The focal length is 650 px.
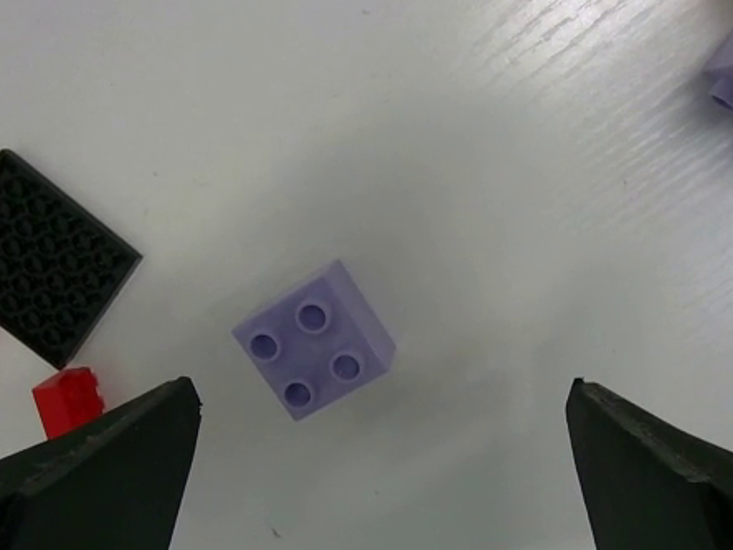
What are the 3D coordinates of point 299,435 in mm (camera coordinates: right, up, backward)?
(-21, -50, -201)

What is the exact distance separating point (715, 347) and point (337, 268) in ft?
0.35

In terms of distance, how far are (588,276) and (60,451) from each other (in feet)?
0.44

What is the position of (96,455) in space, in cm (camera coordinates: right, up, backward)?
(-4.3, -2.9, -10.3)

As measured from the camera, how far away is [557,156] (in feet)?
0.55

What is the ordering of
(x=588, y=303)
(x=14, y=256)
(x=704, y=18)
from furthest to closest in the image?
(x=14, y=256) → (x=588, y=303) → (x=704, y=18)

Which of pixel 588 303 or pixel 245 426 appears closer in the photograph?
pixel 588 303

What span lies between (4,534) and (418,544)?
14.9 centimetres

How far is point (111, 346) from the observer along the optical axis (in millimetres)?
204

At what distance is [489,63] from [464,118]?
1.5cm

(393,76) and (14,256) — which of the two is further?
(14,256)

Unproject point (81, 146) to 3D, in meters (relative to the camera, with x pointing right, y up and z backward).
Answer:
(-0.080, 0.036, -0.190)

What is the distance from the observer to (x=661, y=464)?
0.296 feet

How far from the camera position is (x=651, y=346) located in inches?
6.95

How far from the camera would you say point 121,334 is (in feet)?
0.67

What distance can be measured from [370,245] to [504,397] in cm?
5.9

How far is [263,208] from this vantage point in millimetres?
186

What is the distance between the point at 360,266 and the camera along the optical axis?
18.5 centimetres

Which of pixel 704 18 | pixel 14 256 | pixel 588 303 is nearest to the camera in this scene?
pixel 704 18

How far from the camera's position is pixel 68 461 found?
0.320 ft

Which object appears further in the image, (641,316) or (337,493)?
(337,493)

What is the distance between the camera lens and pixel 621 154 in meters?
0.17

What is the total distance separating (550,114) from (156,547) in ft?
0.45
